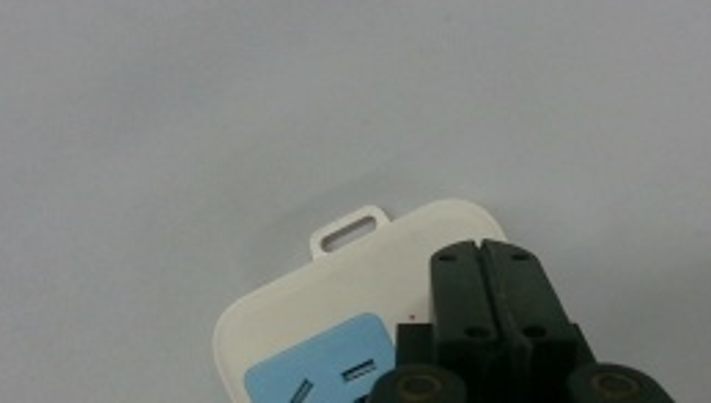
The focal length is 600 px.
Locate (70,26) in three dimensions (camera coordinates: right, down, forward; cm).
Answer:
(-7.9, -4.9, 18.4)

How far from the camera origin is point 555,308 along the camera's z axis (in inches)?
3.25

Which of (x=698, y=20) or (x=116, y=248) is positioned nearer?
(x=698, y=20)

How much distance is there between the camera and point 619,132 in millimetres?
144

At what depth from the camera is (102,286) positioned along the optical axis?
0.576 ft

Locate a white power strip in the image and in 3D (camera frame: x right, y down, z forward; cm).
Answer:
(303, 333), at (-1.1, 2.9, 13.1)

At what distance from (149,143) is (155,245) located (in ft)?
0.093

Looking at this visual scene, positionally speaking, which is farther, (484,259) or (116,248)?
(116,248)

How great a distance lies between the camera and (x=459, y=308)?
0.278 ft

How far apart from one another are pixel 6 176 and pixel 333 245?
0.099 m

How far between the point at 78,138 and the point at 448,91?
105 mm

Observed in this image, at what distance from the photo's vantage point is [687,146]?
0.458 ft

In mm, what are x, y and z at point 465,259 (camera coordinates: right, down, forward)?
(20, 11, 108)

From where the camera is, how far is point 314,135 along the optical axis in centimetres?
16.4

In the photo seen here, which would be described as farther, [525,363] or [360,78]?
[360,78]

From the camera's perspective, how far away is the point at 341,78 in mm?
163

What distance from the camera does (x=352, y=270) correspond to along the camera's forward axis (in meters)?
0.129

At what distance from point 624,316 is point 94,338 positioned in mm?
144
